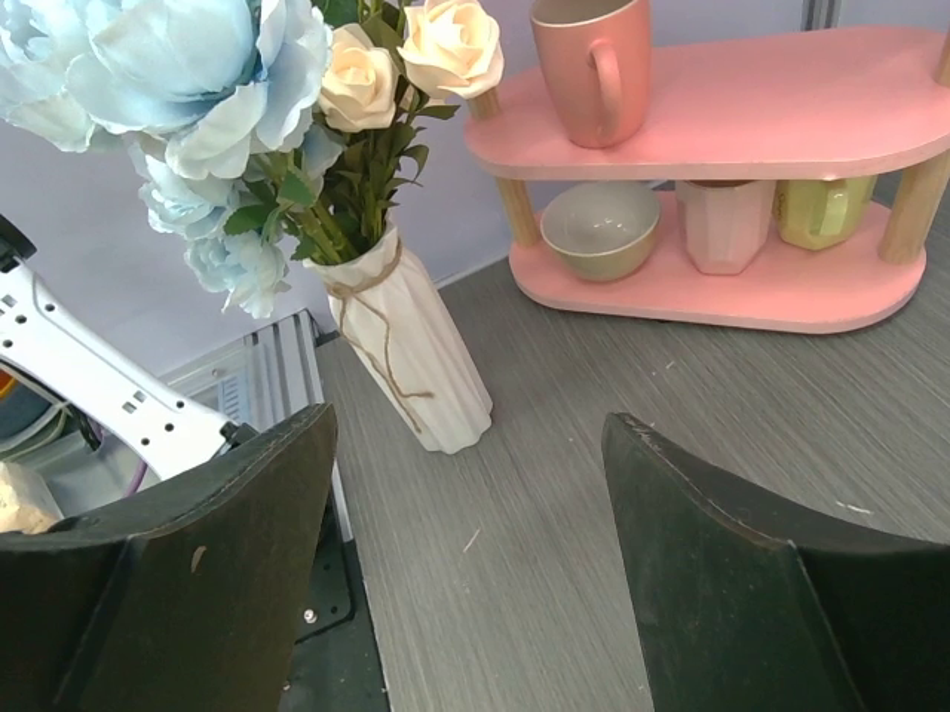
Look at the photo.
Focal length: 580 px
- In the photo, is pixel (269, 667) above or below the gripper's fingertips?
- Below.
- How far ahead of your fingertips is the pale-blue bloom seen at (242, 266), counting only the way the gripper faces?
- Roughly 14.6 centimeters.
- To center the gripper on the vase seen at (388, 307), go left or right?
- Left.
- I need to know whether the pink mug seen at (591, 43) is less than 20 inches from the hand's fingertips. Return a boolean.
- True
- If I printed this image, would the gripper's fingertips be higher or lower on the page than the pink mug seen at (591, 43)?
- Lower.
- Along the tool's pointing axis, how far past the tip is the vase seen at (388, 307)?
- Roughly 20.3 centimeters.
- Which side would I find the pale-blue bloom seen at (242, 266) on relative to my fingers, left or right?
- Left.
